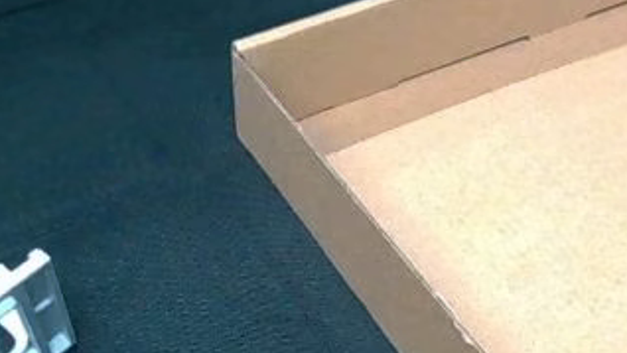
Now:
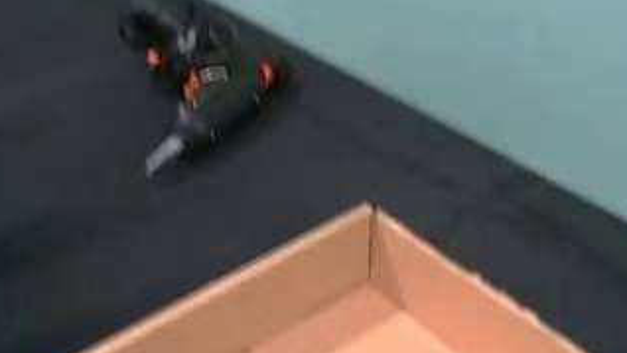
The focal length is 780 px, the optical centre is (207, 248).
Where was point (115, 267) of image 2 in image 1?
out of view
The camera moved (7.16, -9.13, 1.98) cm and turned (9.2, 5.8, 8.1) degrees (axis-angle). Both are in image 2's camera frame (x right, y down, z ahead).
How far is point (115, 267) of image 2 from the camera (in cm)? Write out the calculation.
In image 1: out of view, so can't triangulate
Estimated depth ≈ 36.9 cm
